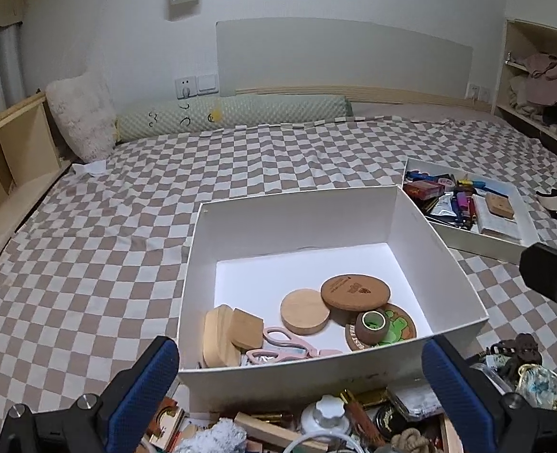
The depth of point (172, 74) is 99 centimetres.
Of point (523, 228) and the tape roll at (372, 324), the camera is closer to the tape roll at (372, 324).
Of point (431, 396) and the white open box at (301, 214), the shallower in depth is point (431, 396).
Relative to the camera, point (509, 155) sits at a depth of 81 centimetres.
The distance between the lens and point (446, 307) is 31 centimetres.
